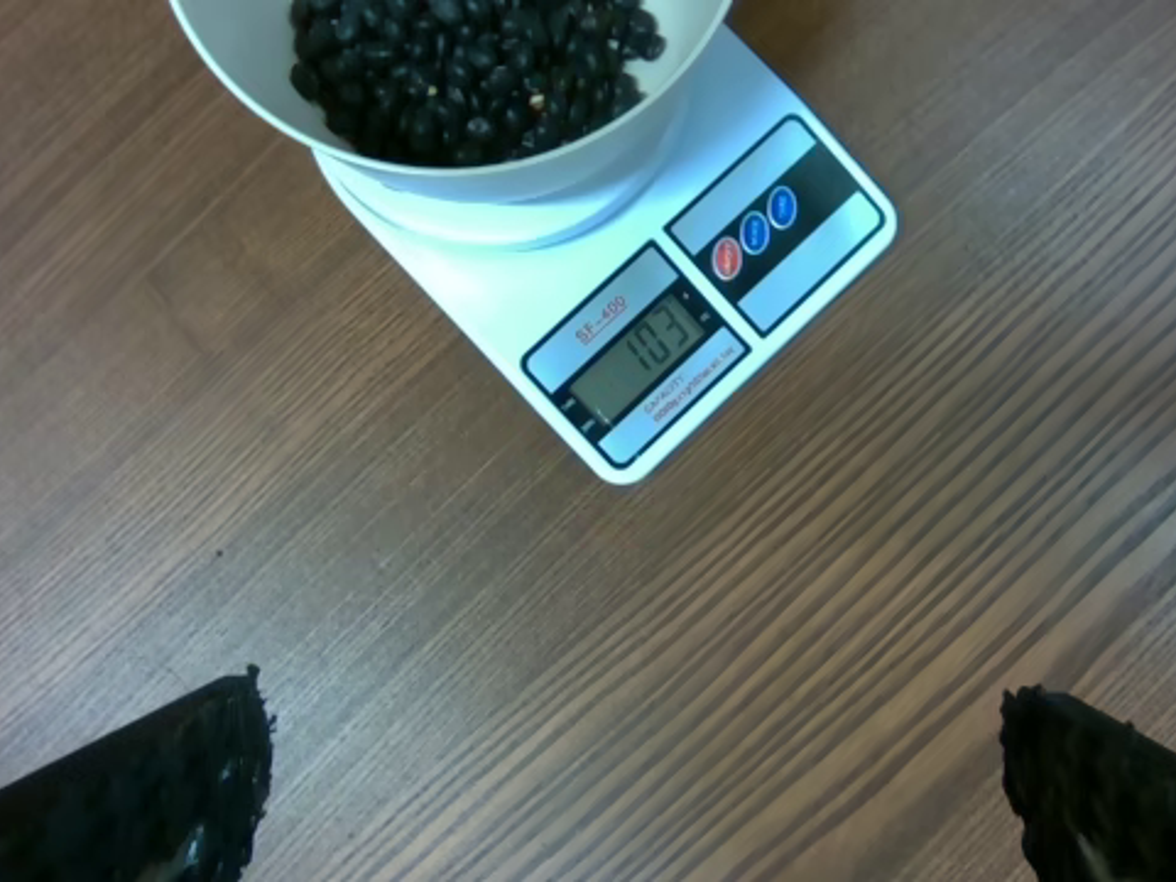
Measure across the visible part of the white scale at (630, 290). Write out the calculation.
True span ≈ 15.0 cm
Edge pixels: (466, 331), (758, 59)
Apparent span = sqrt((758 - 466)^2 + (331 - 59)^2) = 399 px
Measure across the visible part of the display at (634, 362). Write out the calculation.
True span ≈ 5.1 cm
Edge pixels: (587, 406), (688, 313)
Apparent span = sqrt((688 - 587)^2 + (406 - 313)^2) = 137 px
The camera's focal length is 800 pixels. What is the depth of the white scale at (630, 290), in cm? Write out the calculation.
Distance from the camera = focal length * true span / apparent span = 800 * 15.0 / 399 = 30.1 cm
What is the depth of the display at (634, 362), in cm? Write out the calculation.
Distance from the camera = focal length * true span / apparent span = 800 * 5.1 / 137 = 29.8 cm
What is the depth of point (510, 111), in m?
0.26
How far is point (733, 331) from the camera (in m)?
0.30
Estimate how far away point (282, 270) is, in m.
0.31
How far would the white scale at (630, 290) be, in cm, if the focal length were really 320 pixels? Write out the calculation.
Distance from the camera = focal length * true span / apparent span = 320 * 15.0 / 399 = 12.0 cm
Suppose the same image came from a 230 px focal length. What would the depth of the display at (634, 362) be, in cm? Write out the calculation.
Distance from the camera = focal length * true span / apparent span = 230 * 5.1 / 137 = 8.6 cm
